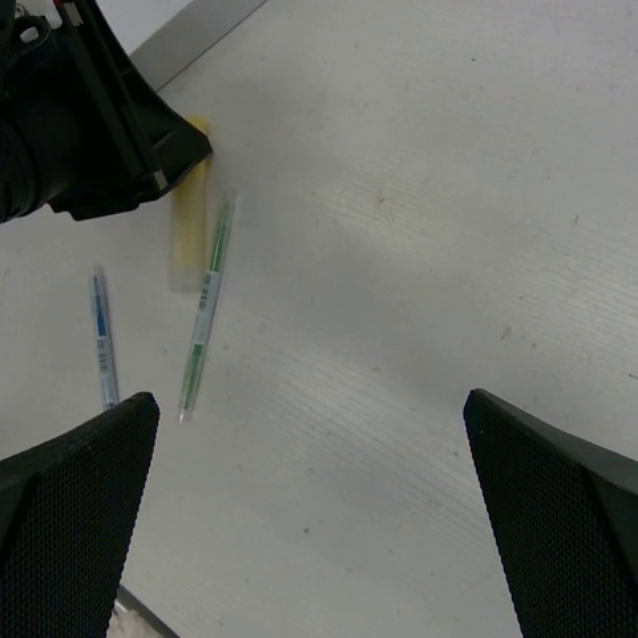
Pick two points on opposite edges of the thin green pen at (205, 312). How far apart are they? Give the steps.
True size ≈ 15.4 cm
Edge pixels: (182, 422), (231, 194)
Size in the image = √((231 - 182)² + (422 - 194)²) = 233 px
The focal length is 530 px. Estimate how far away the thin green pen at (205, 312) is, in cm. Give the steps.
Depth = focal length × true size / size in the image = 530 × 15.4 / 233 = 35.0 cm
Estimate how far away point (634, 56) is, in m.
0.248
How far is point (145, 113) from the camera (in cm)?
28.0
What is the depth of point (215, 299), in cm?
34.2
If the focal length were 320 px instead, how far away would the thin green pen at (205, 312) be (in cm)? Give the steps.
Depth = focal length × true size / size in the image = 320 × 15.4 / 233 = 21.2 cm
